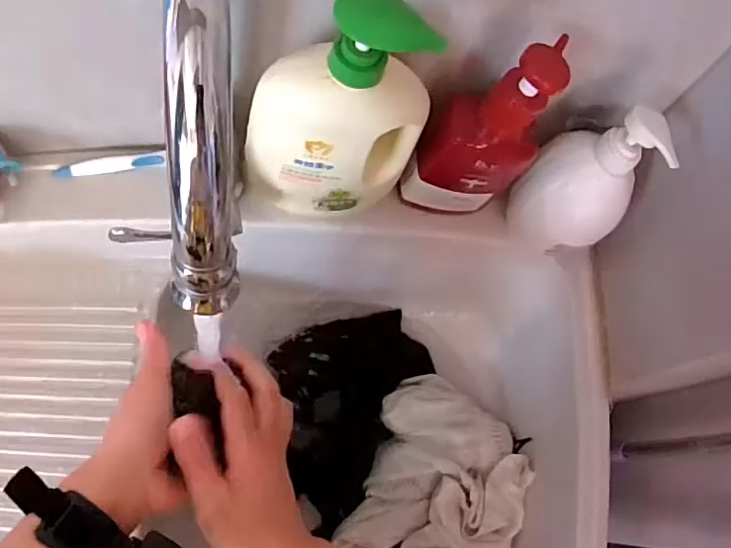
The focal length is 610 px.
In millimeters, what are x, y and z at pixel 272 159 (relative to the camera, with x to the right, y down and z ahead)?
(-67, -88, 459)

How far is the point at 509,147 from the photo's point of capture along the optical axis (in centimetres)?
46.0

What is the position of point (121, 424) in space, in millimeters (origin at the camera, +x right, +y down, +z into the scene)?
(-144, 89, 333)

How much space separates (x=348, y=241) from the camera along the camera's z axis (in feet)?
2.127

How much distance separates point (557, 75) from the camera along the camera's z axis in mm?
374

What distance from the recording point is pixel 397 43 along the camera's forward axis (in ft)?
1.057

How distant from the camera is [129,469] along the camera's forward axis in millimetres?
323

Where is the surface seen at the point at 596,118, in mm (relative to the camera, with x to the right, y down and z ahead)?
(198, -132, 472)

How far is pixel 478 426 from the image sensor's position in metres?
0.670

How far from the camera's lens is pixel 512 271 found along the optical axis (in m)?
0.640

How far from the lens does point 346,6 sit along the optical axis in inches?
12.48

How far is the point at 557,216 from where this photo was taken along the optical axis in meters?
0.523
